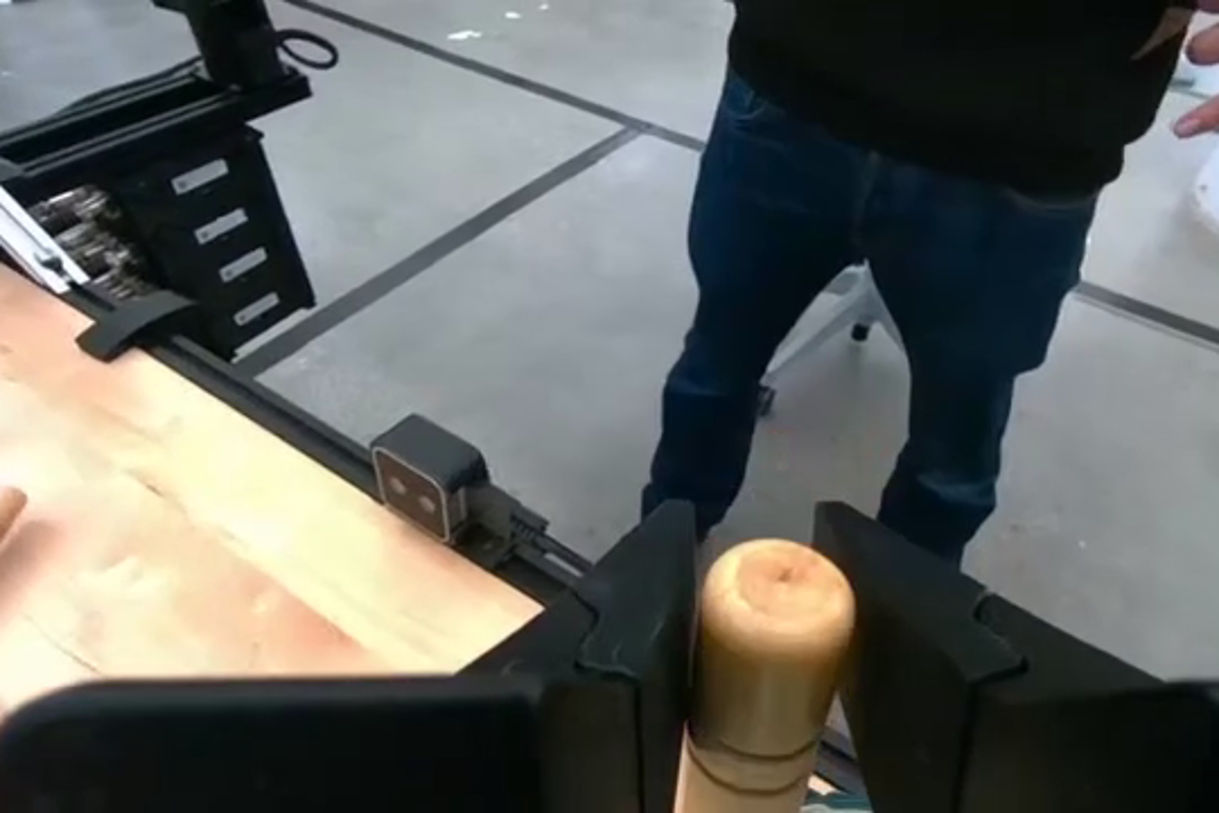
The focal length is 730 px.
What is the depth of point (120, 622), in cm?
31.3
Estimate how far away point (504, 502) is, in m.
0.328
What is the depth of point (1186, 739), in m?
0.036
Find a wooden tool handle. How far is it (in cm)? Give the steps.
Location: (779, 608)
Edges: (696, 672), (835, 686)
Size in pixels = √((835 − 696)² + (686 − 672)²) = 140 px
Real size ≈ 1.6 cm
Depth = focal length × real size ÷ size in pixels = 730 × 1.6 ÷ 140 = 8.3 cm
